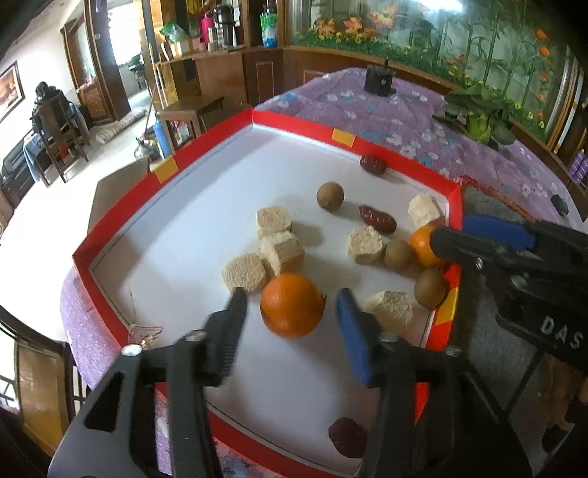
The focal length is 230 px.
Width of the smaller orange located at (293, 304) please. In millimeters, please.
The smaller orange located at (293, 304): about 32 mm.
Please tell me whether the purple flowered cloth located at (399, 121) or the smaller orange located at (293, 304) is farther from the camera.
Probably the purple flowered cloth.
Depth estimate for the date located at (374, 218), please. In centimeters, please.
Around 16.4 cm.
